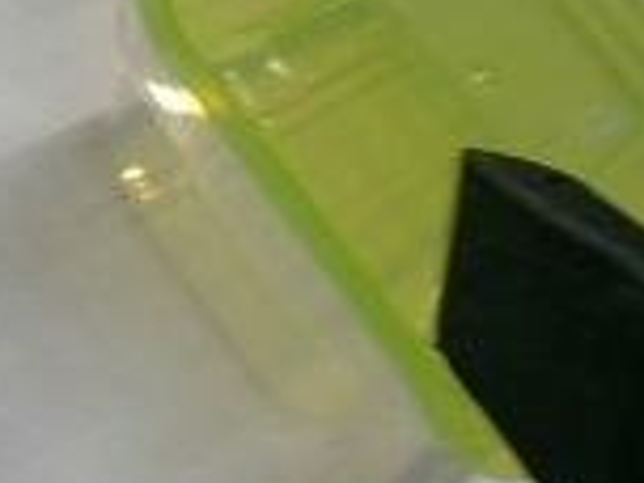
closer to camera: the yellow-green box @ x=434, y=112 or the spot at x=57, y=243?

spot at x=57, y=243

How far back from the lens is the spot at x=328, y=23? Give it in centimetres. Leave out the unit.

24.1

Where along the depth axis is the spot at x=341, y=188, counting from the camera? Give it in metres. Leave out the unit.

0.227

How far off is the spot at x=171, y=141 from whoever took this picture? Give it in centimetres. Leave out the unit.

20.9

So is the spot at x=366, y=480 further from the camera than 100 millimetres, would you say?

Yes

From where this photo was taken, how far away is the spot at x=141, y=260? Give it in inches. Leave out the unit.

7.5

